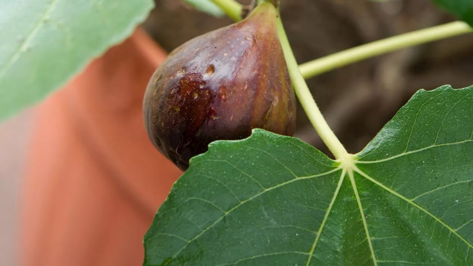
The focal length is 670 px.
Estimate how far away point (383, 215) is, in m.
0.195
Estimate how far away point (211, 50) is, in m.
0.194
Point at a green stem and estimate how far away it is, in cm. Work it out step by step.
Position in the image: (309, 99)
Opposite edges: (278, 18), (337, 159)
Size in the image = sqrt((337 - 278)**2 + (159 - 18)**2) = 153 px
True size ~ 4.6 cm
Depth = focal length * true size / size in the image = 670 * 4.6 / 153 = 20.1 cm
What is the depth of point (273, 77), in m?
0.194
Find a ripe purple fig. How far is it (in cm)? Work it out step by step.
Position in the image: (220, 88)
Opposite edges: (150, 138), (281, 47)
Size in the image = sqrt((281 - 150)**2 + (138 - 47)**2) = 160 px
True size ~ 4.5 cm
Depth = focal length * true size / size in the image = 670 * 4.5 / 160 = 18.8 cm
